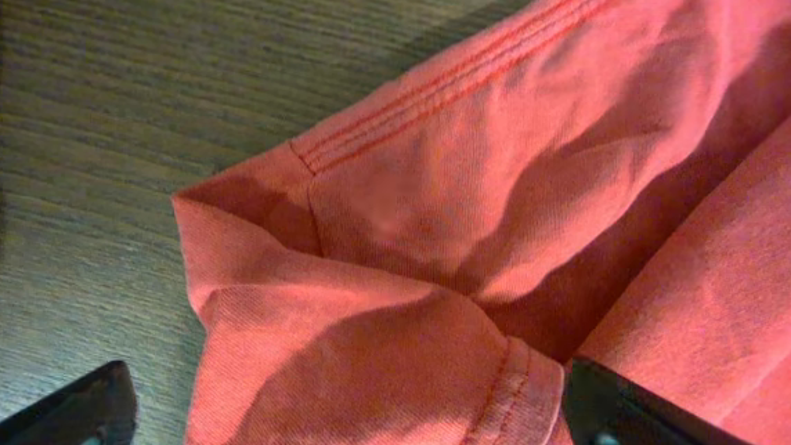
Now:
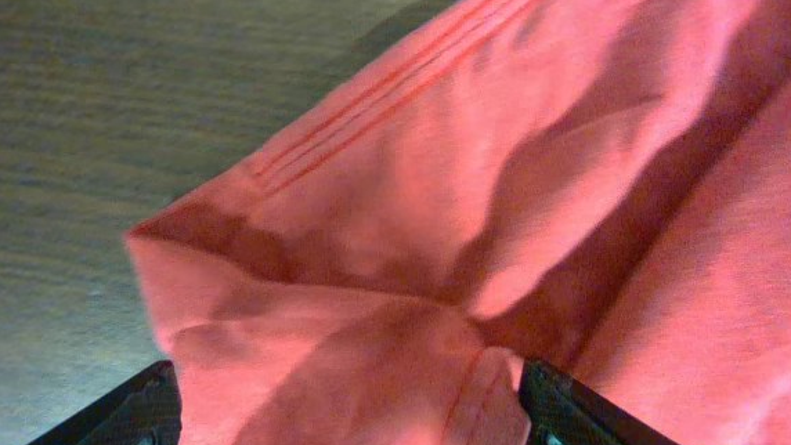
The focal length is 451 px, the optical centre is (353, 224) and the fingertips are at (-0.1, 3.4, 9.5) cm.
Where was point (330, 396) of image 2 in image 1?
[349, 367]
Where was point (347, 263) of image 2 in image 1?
[375, 245]
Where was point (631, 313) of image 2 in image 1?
[626, 315]
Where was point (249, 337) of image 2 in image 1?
[278, 304]
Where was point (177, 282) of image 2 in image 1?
[216, 246]
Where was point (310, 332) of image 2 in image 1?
[334, 305]
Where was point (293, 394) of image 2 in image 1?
[313, 362]
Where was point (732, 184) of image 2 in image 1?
[723, 212]
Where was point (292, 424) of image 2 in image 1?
[310, 390]
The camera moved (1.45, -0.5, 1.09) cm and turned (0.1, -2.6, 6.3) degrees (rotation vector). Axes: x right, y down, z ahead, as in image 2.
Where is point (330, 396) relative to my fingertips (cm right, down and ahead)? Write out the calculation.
Match in image 1: (349, 367)
Lens distortion: small
With the camera's turn undone = (349, 367) rotated by (-0.1, 2.6, -6.3) degrees = (385, 367)
Parallax in x = 385 − 330 = 55 px
Pixels from centre = 385 − 353 = 32 px
Depth = (focal length × move right − pixels from centre × move ahead) / parallax = (451 × 1.45 − 32 × 1.09) / 55 = (653.95 − 34.88) / 55 = 619.07 / 55 = 11.3 cm
Right of the camera = (x − centre x) × depth / focal length = (330 − 353) × 11.3 / 451 = -0.6 cm
Down from the camera = (y − centre y) × depth / focal length = (396 − 224) × 11.3 / 451 = 4.3 cm
Offset = (right, down, depth) − fingertips = (-0.6, 4.3, 11.3) − (-0.1, 3.4, 9.5) = (-0.5, 0.9, 1.8) cm
Is that point where the fingertips would close? maybe
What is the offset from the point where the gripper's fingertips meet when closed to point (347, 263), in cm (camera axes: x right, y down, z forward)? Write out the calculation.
Match in image 1: (375, 245)
Lens distortion: small
With the camera's turn undone = (375, 245) rotated by (-0.1, 2.6, -6.3) degrees = (398, 242)
Parallax in x = 398 − 347 = 51 px
Pixels from centre = 398 − 353 = 45 px
Depth = (focal length × move right − pixels from centre × move ahead) / parallax = (451 × 1.45 − 45 × 1.09) / 51 = (653.95 − 49.05) / 51 = 604.9 / 51 = 11.9 cm
Right of the camera = (x − centre x) × depth / focal length = (347 − 353) × 11.9 / 451 = -0.2 cm
Down from the camera = (y − centre y) × depth / focal length = (263 − 224) × 11.9 / 451 = 1.0 cm
Offset = (right, down, depth) − fingertips = (-0.2, 1.0, 11.9) − (-0.1, 3.4, 9.5) = (-0.1, -2.4, 2.4) cm
Is that point where the fingertips would close? no
